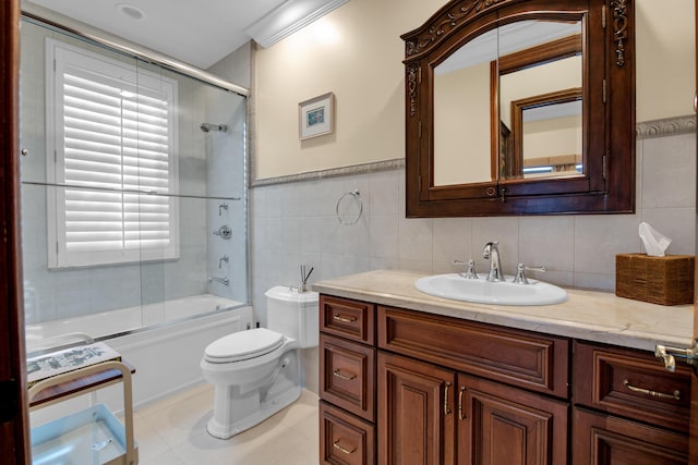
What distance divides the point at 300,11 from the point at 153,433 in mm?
2717

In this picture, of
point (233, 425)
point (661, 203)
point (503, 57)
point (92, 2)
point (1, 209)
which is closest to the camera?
point (1, 209)

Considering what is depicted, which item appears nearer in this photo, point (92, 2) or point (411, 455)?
point (411, 455)

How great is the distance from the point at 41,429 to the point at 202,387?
1068 mm

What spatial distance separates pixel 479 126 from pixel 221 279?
7.79 feet

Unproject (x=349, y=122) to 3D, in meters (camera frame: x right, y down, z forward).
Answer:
(0.00, -0.68, 2.01)

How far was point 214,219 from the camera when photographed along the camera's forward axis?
290cm

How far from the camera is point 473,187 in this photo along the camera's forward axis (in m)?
1.48

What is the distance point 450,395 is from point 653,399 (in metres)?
0.51

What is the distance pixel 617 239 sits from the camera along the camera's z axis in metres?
1.23

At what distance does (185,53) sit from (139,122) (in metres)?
0.76

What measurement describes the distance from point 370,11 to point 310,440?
2433 mm

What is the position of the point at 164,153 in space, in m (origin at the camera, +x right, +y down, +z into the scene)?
(-1.59, -0.68, 2.79)

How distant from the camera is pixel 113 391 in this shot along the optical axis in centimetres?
193

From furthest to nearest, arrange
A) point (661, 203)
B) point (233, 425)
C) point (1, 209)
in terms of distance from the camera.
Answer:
point (233, 425), point (661, 203), point (1, 209)

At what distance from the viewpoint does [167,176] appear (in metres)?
2.81

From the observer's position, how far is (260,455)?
1.63 metres

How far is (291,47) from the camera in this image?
2344mm

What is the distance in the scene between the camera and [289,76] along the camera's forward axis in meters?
2.37

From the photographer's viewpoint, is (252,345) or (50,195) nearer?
(252,345)

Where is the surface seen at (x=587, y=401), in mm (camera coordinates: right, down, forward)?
(621, 441, 850)

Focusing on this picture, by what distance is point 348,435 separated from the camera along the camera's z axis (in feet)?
4.48

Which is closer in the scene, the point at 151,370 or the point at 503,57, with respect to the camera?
the point at 503,57
